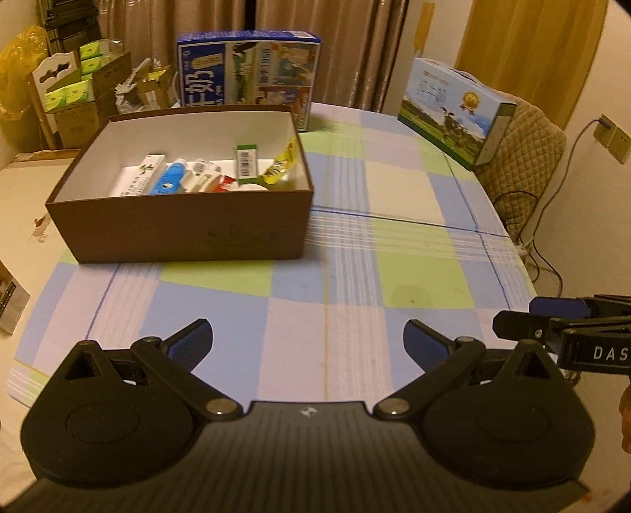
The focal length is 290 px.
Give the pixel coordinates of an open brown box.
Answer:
(182,233)

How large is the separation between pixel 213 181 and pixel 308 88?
291mm

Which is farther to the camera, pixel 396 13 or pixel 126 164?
pixel 396 13

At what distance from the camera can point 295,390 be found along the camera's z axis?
28.1 centimetres

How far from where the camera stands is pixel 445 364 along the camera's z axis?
7.5 cm

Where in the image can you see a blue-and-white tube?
(172, 178)

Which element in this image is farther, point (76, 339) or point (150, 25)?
point (150, 25)

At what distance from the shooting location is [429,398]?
6.0 cm

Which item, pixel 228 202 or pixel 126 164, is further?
pixel 126 164

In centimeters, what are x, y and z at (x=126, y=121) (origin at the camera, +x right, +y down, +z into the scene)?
(-32.6, -23.0, 41.6)

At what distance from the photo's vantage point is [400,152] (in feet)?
2.100

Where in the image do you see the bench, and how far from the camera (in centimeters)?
(394, 253), 43.1 centimeters

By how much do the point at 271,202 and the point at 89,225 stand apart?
23.2 centimetres

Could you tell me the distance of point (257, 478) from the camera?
0.131 feet

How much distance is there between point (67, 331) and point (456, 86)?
0.877 meters

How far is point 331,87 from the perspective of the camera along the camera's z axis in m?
1.528

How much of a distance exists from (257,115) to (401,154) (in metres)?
0.346

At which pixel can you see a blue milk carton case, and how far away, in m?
(249, 67), 0.478 m

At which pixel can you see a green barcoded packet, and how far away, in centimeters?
[247,164], 39.2 centimeters

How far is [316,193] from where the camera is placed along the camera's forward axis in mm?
500

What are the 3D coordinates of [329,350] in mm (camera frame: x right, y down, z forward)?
(24, 112, 316)

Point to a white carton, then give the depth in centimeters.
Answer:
(136, 180), 42.6 centimeters

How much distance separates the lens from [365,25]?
3.778 ft
